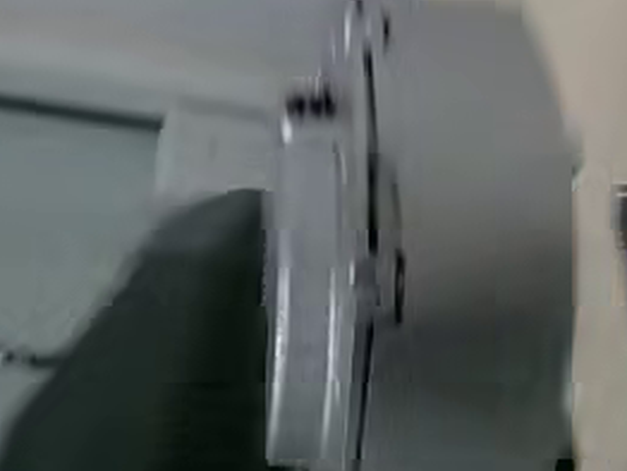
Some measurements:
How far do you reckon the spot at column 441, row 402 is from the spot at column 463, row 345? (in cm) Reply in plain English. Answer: Roughly 0.7 cm in a straight line.
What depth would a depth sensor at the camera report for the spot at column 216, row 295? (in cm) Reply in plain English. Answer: I'd estimate 7.5 cm.
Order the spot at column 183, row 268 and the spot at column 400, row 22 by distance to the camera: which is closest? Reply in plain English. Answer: The spot at column 183, row 268.
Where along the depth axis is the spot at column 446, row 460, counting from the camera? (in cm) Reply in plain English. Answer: Close to 9.7 cm.
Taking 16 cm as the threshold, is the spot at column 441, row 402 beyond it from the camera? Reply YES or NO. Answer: NO.
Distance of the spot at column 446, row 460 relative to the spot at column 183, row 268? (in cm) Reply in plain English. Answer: About 3.7 cm, straight-line.
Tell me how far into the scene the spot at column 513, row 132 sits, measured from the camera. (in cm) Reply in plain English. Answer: About 9.1 cm.
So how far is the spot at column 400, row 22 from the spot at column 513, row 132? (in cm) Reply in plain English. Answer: Around 1.7 cm.
